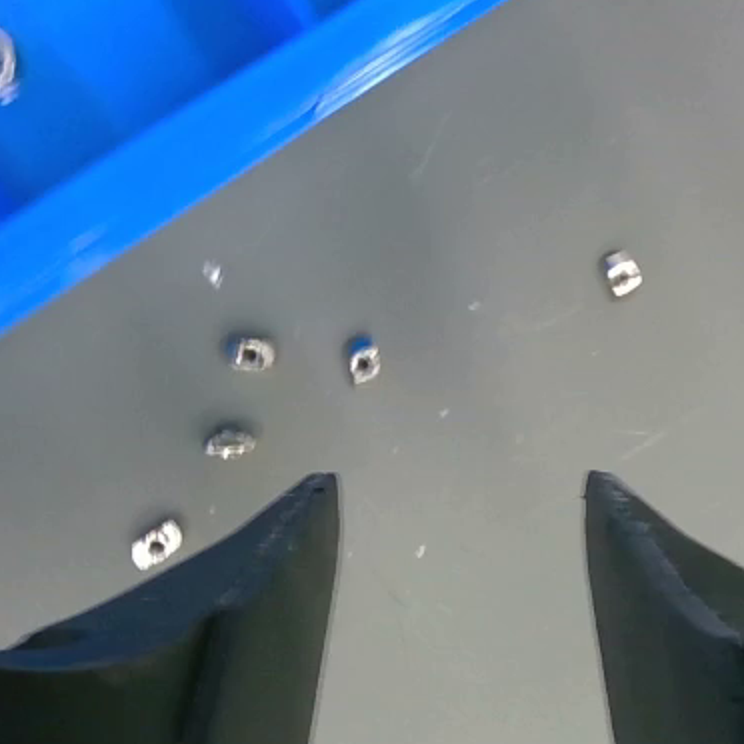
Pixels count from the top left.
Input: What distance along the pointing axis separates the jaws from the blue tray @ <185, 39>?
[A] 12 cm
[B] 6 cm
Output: [A]
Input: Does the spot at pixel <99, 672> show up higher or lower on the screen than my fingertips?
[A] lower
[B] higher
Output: [A]
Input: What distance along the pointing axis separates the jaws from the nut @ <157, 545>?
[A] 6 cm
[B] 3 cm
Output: [B]
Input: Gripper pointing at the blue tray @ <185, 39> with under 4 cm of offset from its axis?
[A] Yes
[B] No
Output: [B]
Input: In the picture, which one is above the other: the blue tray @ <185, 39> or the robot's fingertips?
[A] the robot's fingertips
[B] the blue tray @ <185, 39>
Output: [B]
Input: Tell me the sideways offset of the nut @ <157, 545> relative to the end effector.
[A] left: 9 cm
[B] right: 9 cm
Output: [A]
